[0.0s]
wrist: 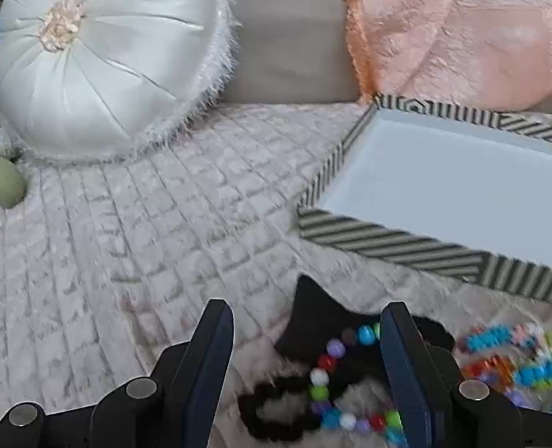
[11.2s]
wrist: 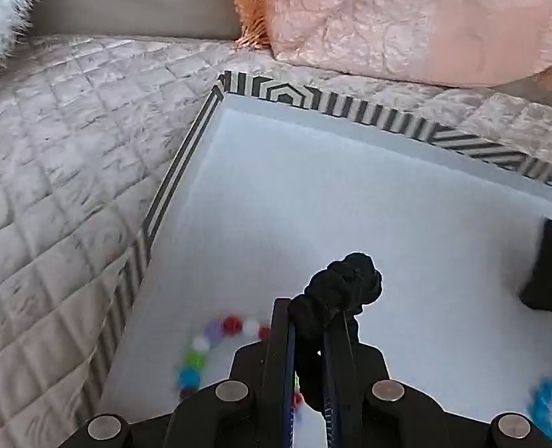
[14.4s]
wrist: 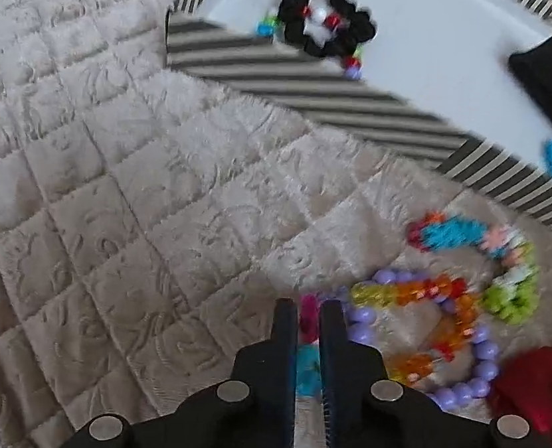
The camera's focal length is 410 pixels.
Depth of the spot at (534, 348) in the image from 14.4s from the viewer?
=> 169 mm
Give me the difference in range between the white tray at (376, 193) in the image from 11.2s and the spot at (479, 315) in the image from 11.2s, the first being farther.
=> 39 mm
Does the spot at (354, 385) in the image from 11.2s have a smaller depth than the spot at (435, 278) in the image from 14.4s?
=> yes
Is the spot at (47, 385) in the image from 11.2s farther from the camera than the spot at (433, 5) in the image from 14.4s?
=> no
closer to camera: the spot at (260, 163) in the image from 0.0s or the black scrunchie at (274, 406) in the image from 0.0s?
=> the black scrunchie at (274, 406) in the image from 0.0s
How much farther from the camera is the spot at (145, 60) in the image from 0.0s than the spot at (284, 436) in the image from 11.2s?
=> 369 mm
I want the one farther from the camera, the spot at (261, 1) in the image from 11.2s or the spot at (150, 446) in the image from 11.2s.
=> the spot at (261, 1) in the image from 11.2s
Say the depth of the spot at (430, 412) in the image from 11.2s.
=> 70 mm
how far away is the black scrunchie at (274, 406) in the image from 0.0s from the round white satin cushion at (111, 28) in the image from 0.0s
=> 450 mm
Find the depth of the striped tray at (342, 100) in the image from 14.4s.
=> 177 mm
